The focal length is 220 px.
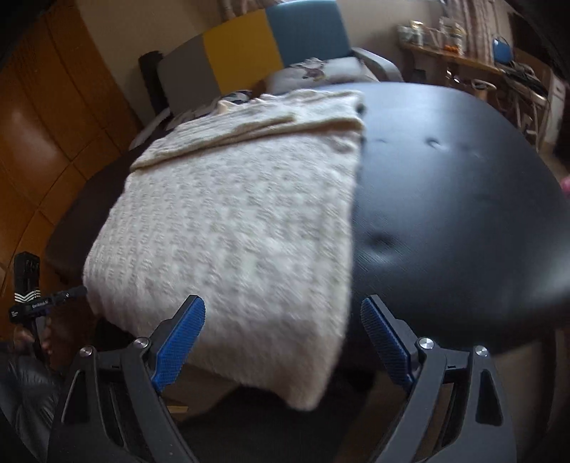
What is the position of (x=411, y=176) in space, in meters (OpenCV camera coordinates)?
(0.143, -0.067, 0.203)

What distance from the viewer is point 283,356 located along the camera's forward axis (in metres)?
0.138

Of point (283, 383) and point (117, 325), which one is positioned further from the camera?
point (117, 325)

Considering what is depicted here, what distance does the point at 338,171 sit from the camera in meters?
0.221

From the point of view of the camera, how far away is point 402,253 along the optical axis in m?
0.162

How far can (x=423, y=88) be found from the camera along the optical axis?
330mm

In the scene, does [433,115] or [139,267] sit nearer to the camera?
[139,267]

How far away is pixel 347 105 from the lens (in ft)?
0.914

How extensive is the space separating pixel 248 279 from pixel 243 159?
0.598 feet

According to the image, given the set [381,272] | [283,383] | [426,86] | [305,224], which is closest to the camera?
[283,383]

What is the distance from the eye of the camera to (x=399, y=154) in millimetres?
227

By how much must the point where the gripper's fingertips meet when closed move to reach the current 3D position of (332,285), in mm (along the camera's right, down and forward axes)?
(36, -3, 22)

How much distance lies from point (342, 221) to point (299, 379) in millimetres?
130

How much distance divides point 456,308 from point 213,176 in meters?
0.310

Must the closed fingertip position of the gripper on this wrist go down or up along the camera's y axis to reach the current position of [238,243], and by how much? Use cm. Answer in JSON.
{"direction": "up", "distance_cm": 3.1}

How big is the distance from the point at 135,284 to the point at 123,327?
7.6 cm

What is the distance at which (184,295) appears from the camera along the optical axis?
182 mm

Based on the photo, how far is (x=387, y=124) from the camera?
0.271 meters

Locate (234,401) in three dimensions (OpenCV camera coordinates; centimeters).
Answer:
(-4.1, 14.5, 15.2)

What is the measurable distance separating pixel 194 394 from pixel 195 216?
0.641 ft

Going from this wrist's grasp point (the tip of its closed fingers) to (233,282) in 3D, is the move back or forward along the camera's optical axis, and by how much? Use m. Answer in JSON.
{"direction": "forward", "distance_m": 0.045}

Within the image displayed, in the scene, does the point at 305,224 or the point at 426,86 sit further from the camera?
the point at 426,86

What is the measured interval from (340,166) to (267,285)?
150 millimetres

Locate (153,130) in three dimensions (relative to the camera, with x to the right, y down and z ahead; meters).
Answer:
(-0.714, -0.603, 0.972)

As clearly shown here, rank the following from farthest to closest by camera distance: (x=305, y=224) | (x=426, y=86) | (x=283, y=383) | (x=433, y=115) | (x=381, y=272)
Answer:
(x=426, y=86)
(x=433, y=115)
(x=305, y=224)
(x=381, y=272)
(x=283, y=383)

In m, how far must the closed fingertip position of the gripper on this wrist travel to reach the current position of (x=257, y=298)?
0.037

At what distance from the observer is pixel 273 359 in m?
0.140
